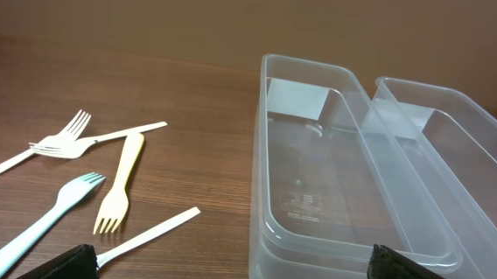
Sideways adjustment for the white plastic fork located at x=71, y=131? (Unit: cm)
Roughly 20.6 cm left for the white plastic fork located at x=71, y=131.

sideways move needed to align with the white fork handle located at x=18, y=158? (Unit: cm)
Estimate: 24.1 cm left.

Looking down the gripper's axis, how far ahead of the tips is the white plastic fork located at x=71, y=131? (Unit: cm)
26.4 cm along the approach axis.

How far forward is the white fork handle located at x=18, y=158, measured from the fingertips along where the gripper points? (Unit: cm)
That'd be 21.1 cm.

